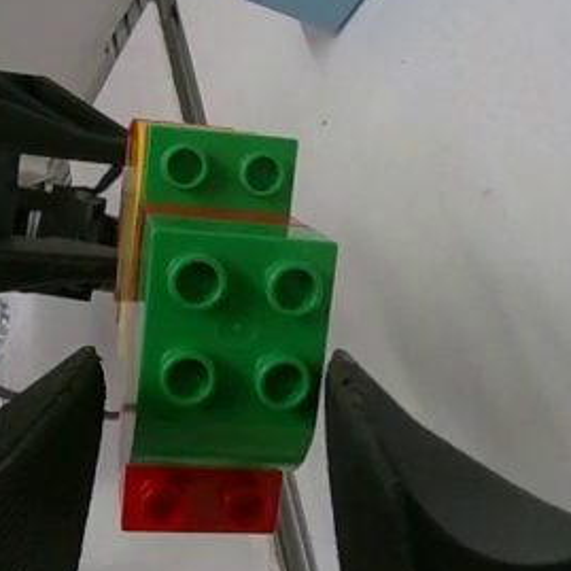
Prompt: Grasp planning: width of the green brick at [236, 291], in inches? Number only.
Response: 1.2

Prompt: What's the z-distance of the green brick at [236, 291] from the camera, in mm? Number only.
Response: 136

